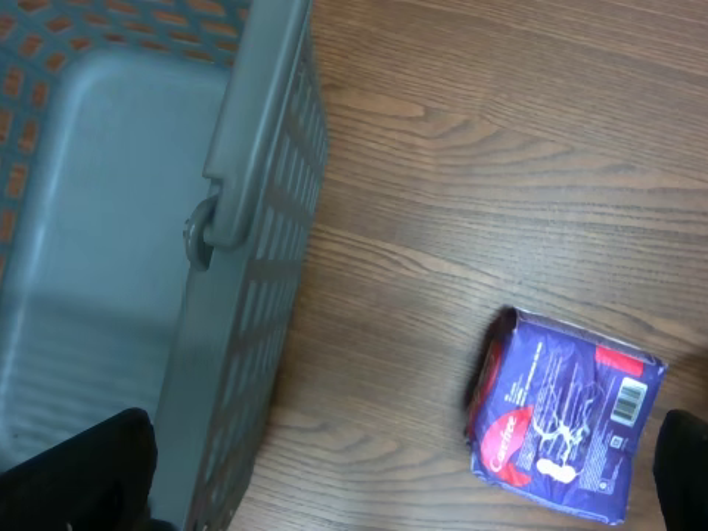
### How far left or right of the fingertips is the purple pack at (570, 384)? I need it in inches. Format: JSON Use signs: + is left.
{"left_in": -5.0}

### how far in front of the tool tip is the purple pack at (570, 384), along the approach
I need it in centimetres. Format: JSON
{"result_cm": 20.6}

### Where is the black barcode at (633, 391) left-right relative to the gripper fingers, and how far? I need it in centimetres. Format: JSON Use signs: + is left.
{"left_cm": -17.3}

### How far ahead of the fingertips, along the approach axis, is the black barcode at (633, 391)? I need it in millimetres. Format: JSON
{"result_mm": 203}

